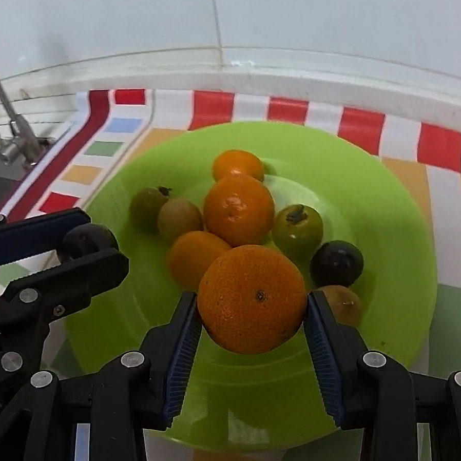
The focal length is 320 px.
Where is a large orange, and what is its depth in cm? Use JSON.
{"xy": [252, 299], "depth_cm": 10.2}
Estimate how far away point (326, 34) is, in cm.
22.3
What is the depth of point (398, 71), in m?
0.226
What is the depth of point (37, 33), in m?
0.273
